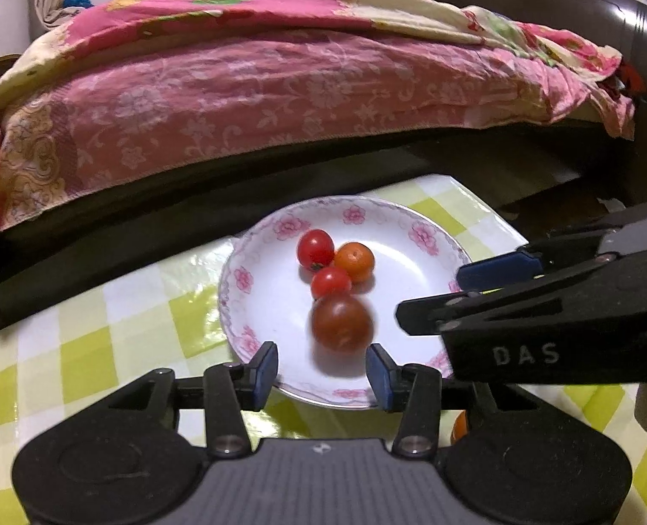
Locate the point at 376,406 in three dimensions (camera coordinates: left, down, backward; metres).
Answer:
(-0.027, 0.074, -0.150)

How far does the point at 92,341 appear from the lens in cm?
19.9

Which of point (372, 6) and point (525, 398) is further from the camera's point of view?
point (372, 6)

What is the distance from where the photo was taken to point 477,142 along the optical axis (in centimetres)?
36.9

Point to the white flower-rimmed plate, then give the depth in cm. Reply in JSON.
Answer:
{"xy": [421, 236], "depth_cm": 25.5}

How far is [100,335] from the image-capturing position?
0.667 feet

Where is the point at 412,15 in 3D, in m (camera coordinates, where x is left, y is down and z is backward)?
(-0.115, -0.322, -0.304)

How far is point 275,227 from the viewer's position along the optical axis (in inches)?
10.08

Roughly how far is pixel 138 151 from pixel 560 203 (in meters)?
1.169

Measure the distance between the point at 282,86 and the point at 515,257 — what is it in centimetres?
22.3

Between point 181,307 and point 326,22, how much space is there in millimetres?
296

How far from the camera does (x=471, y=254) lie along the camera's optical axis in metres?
0.273

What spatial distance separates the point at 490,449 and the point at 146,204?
279mm

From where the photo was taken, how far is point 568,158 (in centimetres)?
54.7

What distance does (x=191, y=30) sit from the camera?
0.203 metres

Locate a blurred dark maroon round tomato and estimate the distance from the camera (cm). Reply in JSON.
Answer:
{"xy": [341, 322], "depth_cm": 17.7}

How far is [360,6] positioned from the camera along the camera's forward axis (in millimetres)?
289

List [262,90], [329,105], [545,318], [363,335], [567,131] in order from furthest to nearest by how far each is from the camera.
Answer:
[567,131], [329,105], [262,90], [363,335], [545,318]

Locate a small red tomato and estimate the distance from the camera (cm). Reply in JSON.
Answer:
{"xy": [330, 281], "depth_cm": 21.4}

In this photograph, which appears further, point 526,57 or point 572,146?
point 572,146
